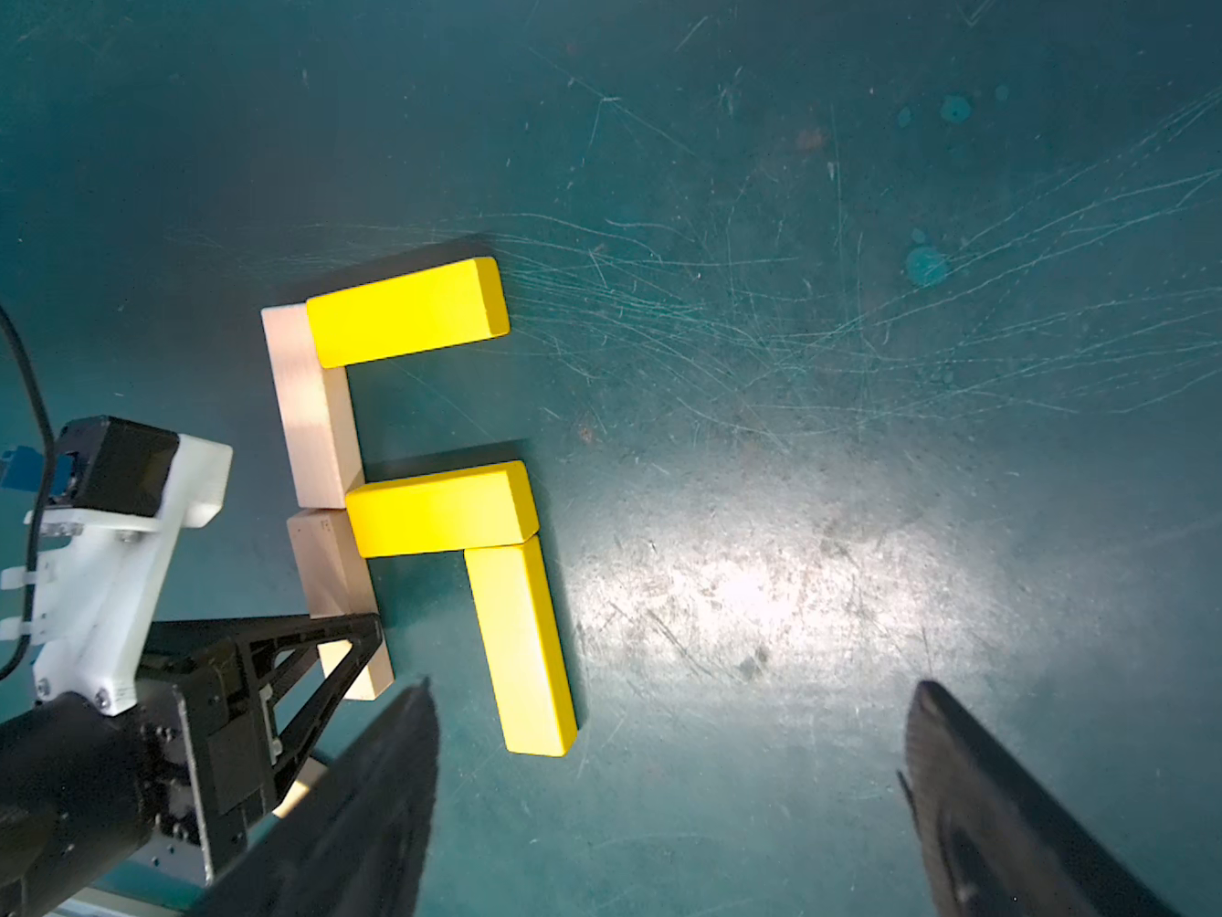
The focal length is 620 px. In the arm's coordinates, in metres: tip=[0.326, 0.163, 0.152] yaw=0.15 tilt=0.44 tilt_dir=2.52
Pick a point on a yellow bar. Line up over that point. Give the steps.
Yellow bar: at (406, 311)
Where the gripper would land: (782, 485)
Error right in the picture ≈ -0.151 m
Error up in the picture ≈ 0.057 m
Picture right, in the arm's axes = (cos(yaw), sin(yaw)) = (cos(0.15), sin(0.15)) = (0.989, 0.149)
Picture up, in the arm's axes = (-sin(yaw), cos(yaw)) = (-0.149, 0.989)
Move = error right × picture right + error up × picture up = -0.151 × (0.989, 0.149) + 0.057 × (-0.149, 0.989) = (-0.158, 0.034) m
Goal = tip + move = (0.326, 0.163) + (-0.158, 0.034) = (0.168, 0.197) m
Distance to move = √((-0.158)² + 0.034²) = 0.162 m
Lined up before moving (within 0.02 m)? 0.162 ≥ 0.02, so no
